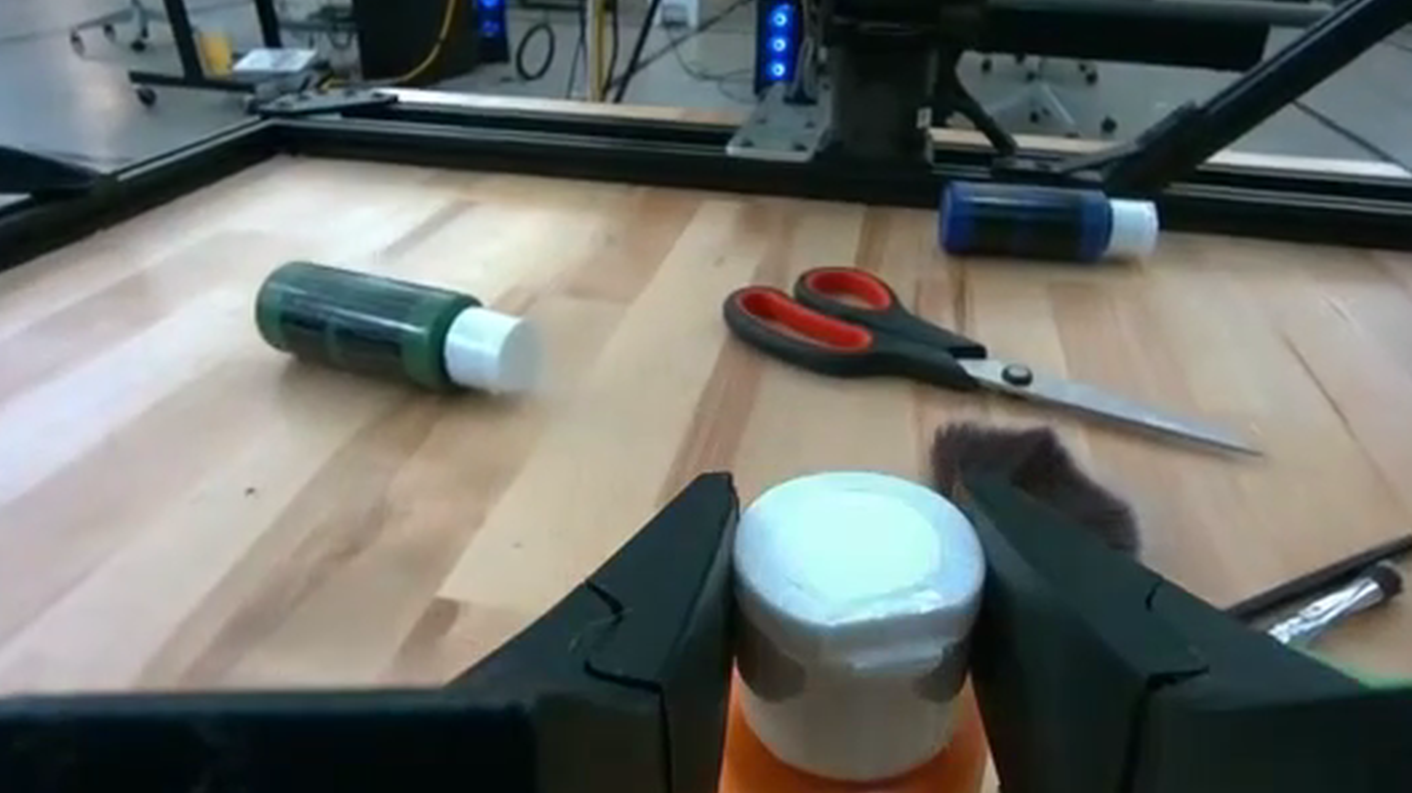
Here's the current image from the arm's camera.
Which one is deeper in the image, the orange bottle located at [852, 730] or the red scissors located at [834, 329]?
red scissors
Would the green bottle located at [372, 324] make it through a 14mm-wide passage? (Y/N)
N
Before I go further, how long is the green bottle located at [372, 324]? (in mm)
100
